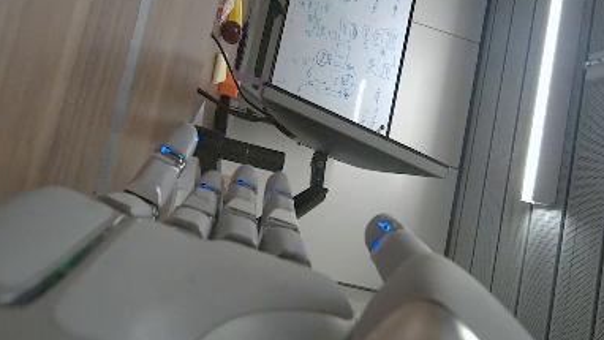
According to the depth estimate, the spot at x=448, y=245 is 2.41 m from the camera.
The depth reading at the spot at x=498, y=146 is 2.10 m.
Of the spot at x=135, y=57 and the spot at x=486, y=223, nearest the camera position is the spot at x=135, y=57.
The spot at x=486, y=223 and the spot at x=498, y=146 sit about 0.44 m from each other.
